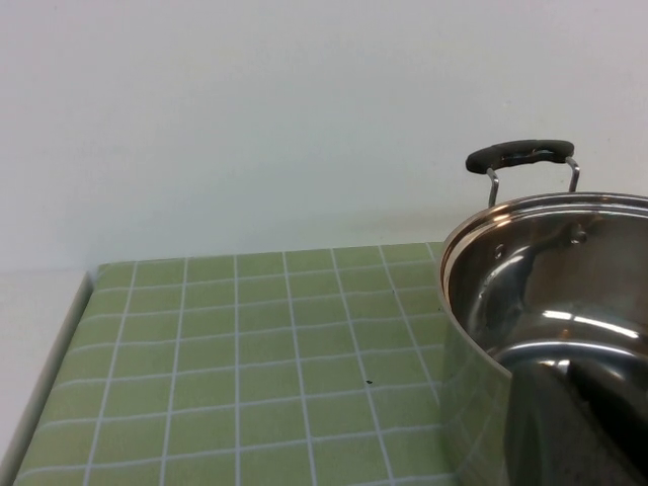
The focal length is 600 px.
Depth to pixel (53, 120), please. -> about 0.556 m
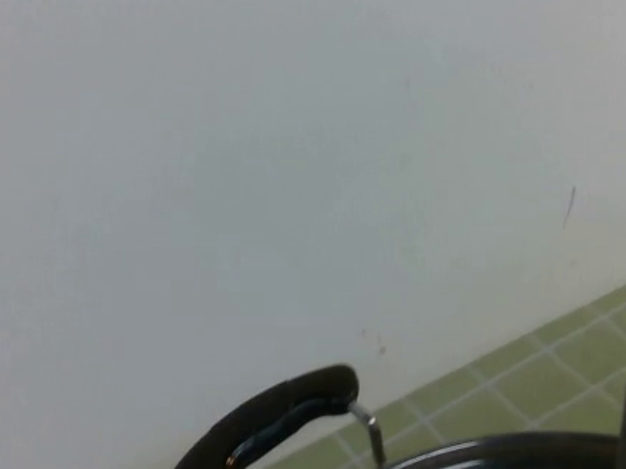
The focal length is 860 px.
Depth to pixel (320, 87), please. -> about 0.449 m
